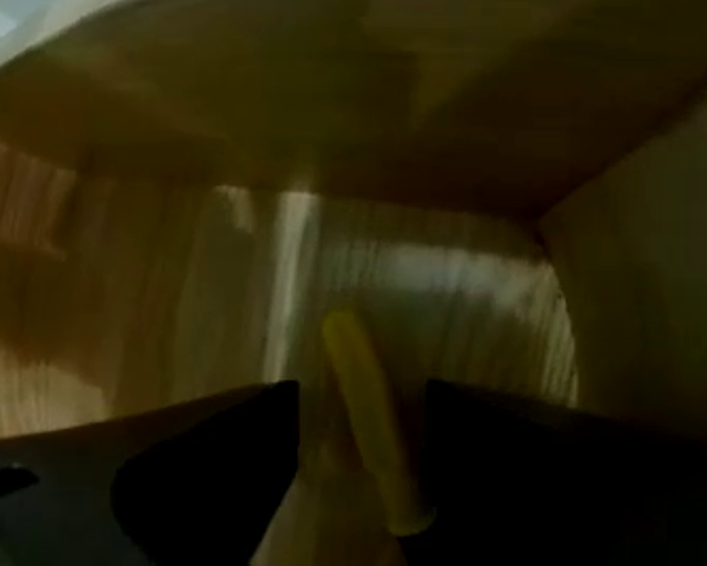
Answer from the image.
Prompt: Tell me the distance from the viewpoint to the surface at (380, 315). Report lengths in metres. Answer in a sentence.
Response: That's 0.121 metres.

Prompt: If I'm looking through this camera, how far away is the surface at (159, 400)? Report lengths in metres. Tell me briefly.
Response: Looks like 0.149 metres.

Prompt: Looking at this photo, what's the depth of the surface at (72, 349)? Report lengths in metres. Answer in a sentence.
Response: That's 0.161 metres.

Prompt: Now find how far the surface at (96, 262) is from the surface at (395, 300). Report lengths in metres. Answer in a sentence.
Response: It comes to 0.171 metres.

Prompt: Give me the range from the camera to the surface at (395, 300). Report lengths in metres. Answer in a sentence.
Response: Its depth is about 0.119 metres.

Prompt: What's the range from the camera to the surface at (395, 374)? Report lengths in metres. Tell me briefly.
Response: Around 0.119 metres.

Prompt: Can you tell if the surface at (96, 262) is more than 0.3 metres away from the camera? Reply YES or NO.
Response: NO.

